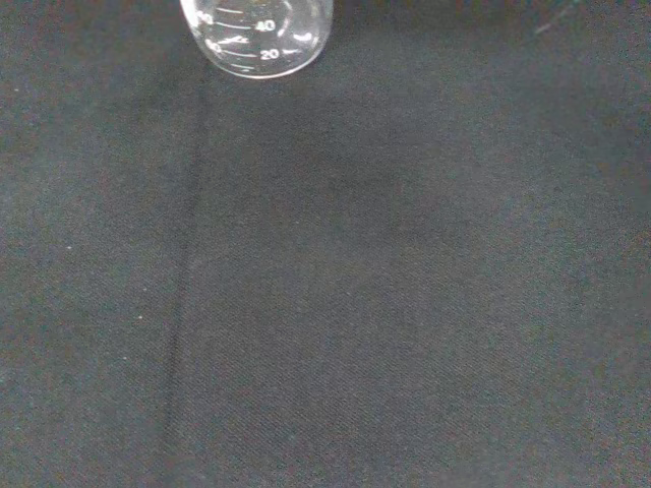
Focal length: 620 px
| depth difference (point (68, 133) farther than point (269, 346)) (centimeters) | 3.2 |
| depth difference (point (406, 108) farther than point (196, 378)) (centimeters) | 3.9 |
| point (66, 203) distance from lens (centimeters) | 20.5 |
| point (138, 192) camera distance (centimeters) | 20.7 |
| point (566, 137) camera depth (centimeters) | 21.6 |
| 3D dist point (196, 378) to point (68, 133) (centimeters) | 10.0 |
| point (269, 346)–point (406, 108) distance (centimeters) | 9.8 |
